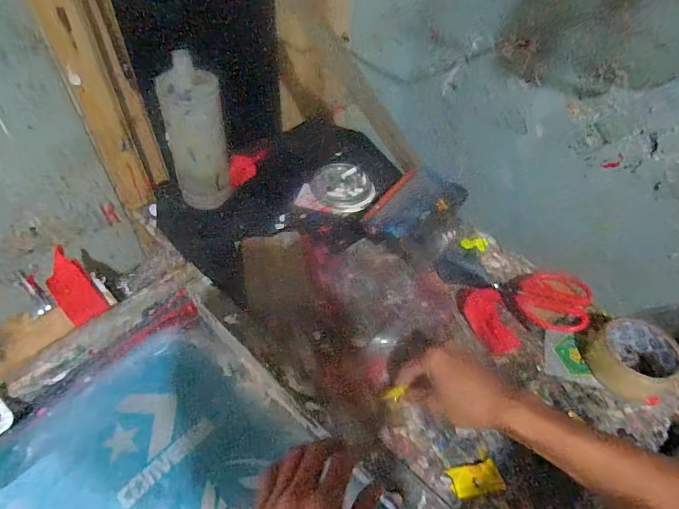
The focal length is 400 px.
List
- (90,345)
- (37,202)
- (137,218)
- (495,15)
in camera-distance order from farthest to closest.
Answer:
(495,15), (137,218), (37,202), (90,345)

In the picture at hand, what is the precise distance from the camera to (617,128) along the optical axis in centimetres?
71.5

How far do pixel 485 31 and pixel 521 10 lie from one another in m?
0.08

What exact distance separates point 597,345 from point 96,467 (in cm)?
60.9

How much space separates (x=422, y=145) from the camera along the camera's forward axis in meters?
1.00

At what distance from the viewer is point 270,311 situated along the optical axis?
0.52 meters

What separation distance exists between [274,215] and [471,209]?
0.57 metres

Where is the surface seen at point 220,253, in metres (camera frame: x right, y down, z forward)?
(-0.179, -0.002, 0.605)

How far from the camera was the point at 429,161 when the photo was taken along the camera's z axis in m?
1.02

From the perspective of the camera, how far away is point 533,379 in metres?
0.50

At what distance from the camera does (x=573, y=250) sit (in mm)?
892

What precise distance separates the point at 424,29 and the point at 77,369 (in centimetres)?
86.9

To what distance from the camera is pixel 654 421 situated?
1.516 ft

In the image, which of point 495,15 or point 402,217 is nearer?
point 402,217

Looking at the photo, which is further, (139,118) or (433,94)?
(433,94)

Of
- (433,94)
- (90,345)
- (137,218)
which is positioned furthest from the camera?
(433,94)

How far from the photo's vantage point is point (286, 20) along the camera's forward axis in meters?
0.76

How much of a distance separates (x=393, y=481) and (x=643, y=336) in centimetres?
37.2

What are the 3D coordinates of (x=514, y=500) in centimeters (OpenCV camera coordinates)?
(18.0, 25.2, 41.1)

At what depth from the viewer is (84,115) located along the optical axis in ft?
1.72

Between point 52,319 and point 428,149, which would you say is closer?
point 52,319

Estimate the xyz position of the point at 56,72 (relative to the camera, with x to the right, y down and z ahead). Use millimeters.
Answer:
(-338, -217, 477)

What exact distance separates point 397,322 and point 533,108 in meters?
0.56
